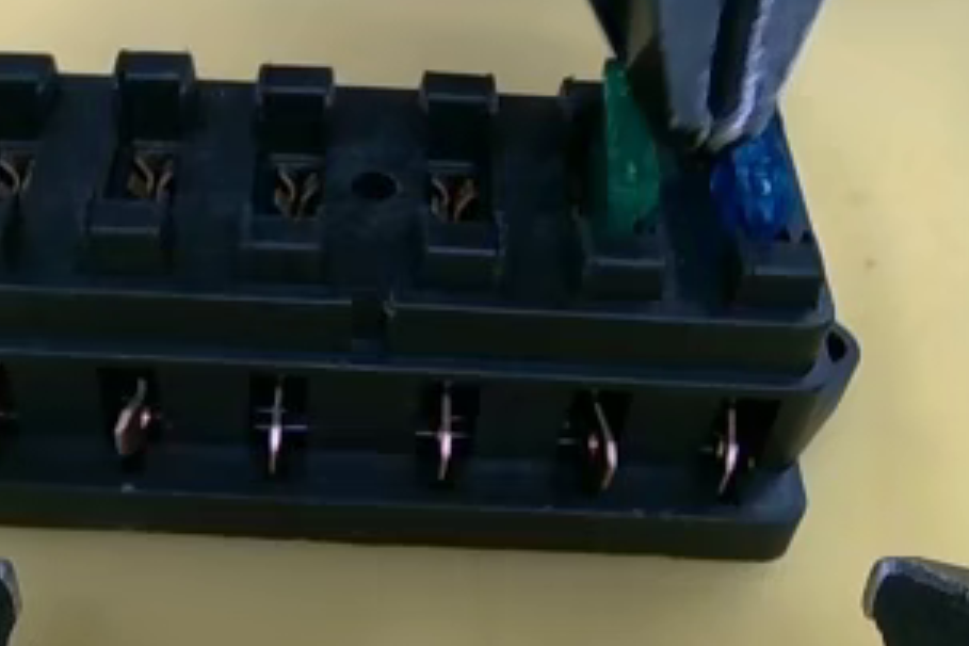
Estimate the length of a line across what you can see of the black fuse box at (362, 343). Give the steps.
True size ≈ 5.0 cm
Edges: (353, 539), (374, 89)
Apparent size = sqrt((374 - 353)^2 + (539 - 89)^2) = 450 px
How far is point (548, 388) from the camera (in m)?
0.12
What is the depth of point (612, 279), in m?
0.12
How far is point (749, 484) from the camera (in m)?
0.13
